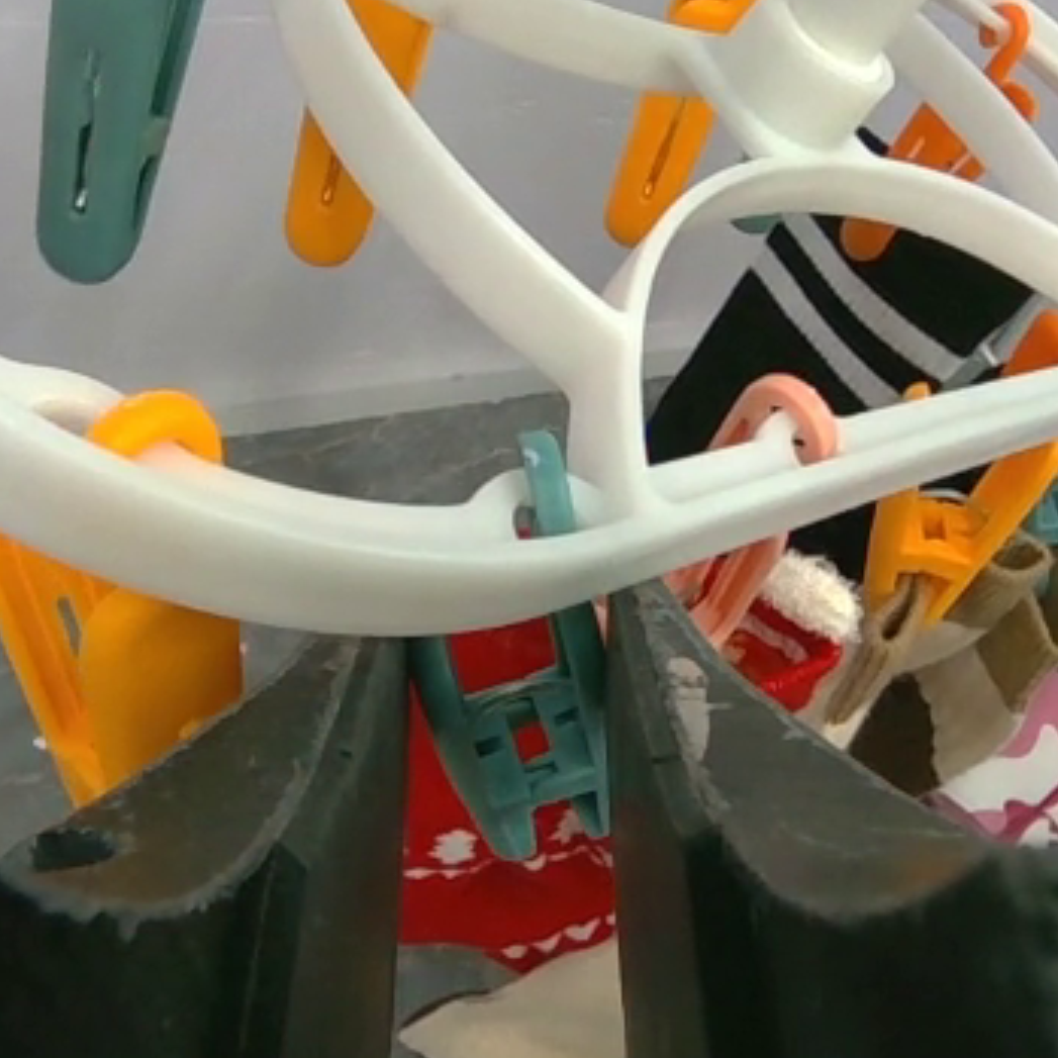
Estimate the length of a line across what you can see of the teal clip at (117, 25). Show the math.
Physical size: about 2.0 cm
Opposite edges: (48, 15), (192, 36)
Apparent size = sqrt((192 - 48)^2 + (36 - 15)^2) = 146 px
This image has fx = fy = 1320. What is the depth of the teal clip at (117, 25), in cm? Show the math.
Depth = focal length * physical size / apparent size = 1320 * 2.0 / 146 = 18.1 cm
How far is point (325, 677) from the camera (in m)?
0.106
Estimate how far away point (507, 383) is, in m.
0.769
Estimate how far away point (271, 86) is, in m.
0.571
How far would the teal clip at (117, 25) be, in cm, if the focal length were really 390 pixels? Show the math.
Depth = focal length * physical size / apparent size = 390 * 2.0 / 146 = 5.3 cm
